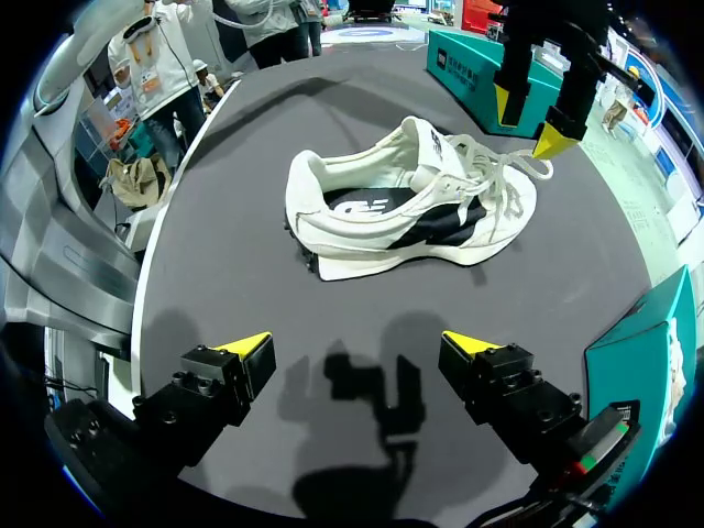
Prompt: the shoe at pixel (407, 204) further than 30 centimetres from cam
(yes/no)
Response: No

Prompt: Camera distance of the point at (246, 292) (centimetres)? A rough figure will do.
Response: 24 centimetres

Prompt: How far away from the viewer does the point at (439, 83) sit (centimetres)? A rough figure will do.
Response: 46 centimetres

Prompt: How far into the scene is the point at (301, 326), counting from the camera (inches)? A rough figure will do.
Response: 9 inches

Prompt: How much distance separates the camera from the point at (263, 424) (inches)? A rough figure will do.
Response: 7 inches

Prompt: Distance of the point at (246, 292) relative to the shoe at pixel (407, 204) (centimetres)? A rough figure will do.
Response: 20 centimetres

